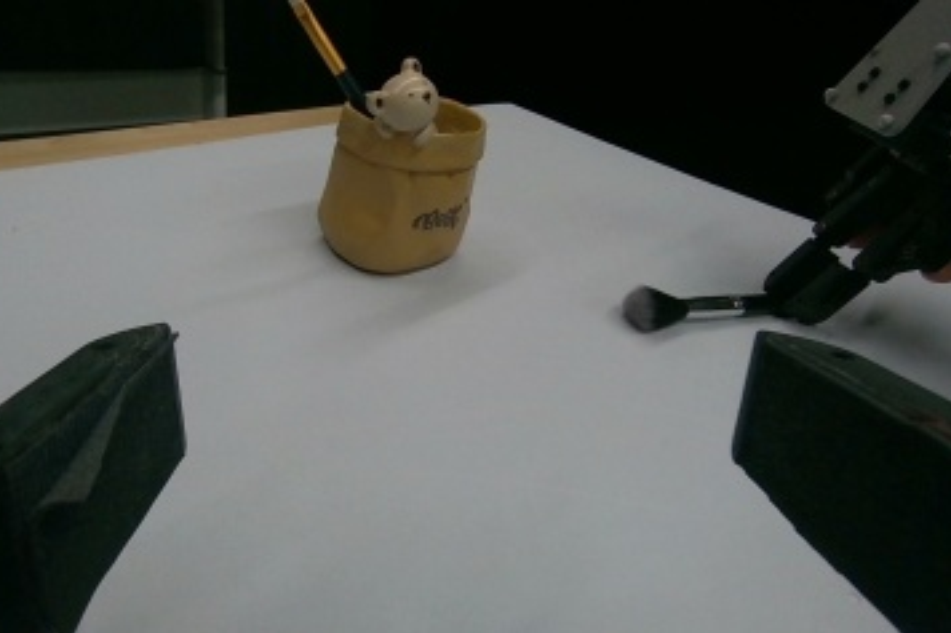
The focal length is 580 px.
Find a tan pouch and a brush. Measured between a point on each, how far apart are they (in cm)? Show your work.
Tan pouch: at (399, 182), depth ≈ 28.5 cm
Brush: at (655, 311), depth ≈ 30.9 cm
Offset across the image ≈ 15.0 cm
Depth offset = 30.9 - 28.5 = 2.4 cm
Distance = sqrt(offset across the image^2 + depth offset^2) = sqrt(15.0^2 + 2.4^2) = 15.2 cm
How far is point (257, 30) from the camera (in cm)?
171.2
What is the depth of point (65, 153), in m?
0.425
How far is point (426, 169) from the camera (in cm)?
28.4
